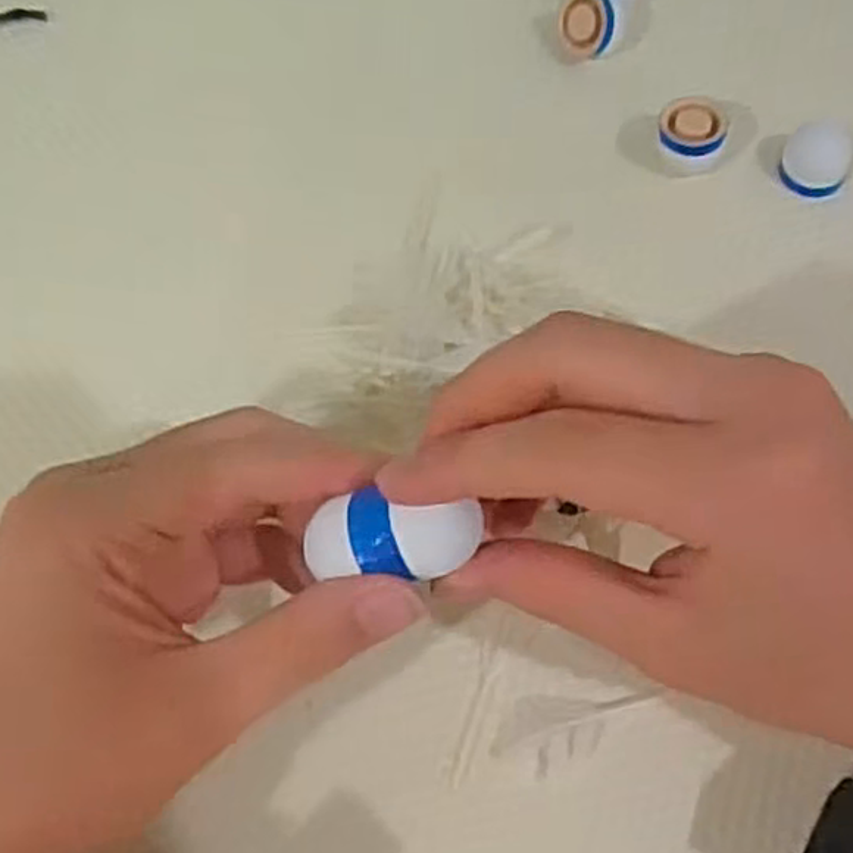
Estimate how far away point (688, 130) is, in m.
0.392
